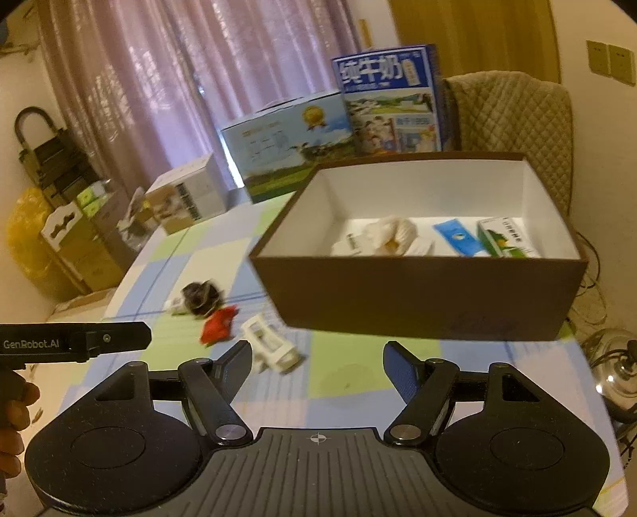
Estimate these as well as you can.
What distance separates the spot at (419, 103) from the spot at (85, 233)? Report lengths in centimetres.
135.2 cm or so.
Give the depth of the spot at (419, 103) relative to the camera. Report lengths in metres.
That's 0.521 m.
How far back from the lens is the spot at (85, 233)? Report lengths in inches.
I'd estimate 40.2 in.
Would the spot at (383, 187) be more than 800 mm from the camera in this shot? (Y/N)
N.
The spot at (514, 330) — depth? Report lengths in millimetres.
Depth: 262 mm.
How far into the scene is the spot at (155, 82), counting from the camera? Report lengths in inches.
Somewhere near 47.8 in.
